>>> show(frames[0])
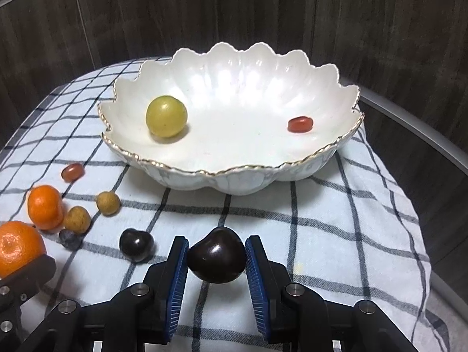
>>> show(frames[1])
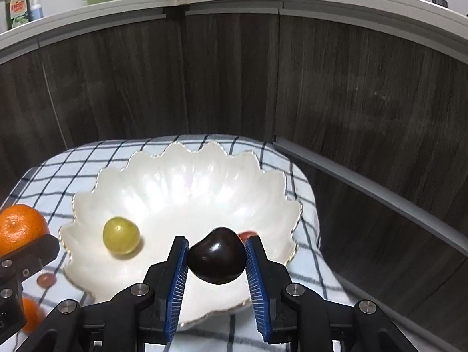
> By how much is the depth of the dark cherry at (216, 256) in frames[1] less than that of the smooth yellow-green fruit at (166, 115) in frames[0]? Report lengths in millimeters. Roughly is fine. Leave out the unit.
148
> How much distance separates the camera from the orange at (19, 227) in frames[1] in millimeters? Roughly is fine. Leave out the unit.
118
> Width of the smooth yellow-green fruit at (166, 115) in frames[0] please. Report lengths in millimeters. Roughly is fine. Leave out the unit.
47
